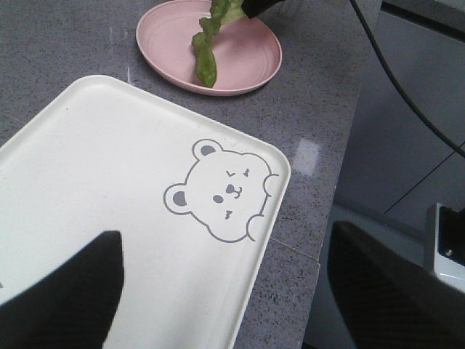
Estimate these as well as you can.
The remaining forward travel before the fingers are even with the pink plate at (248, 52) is 44.2 centimetres.
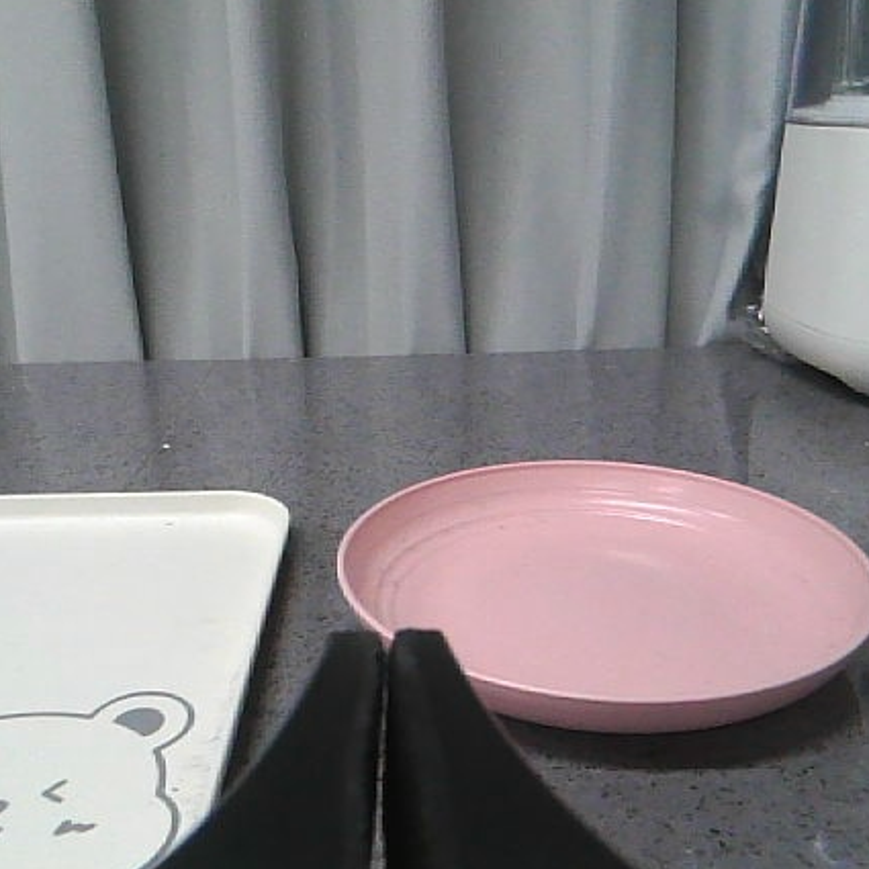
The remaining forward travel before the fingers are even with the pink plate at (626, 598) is 25.2 centimetres.
